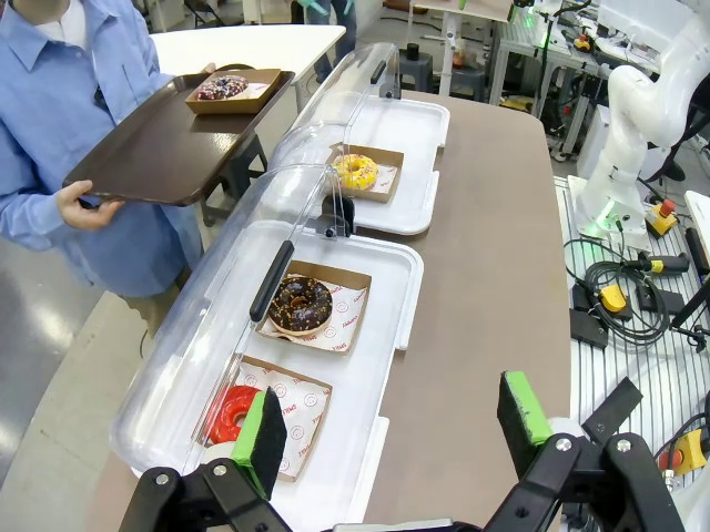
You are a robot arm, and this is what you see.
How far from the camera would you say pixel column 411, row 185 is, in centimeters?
75.0 cm.
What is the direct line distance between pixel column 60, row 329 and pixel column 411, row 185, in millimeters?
1756 mm.
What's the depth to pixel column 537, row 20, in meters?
2.110 m.
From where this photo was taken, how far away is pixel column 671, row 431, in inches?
22.4 in.
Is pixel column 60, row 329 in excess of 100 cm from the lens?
Yep.
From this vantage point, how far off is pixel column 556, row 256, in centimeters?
65.5 cm.
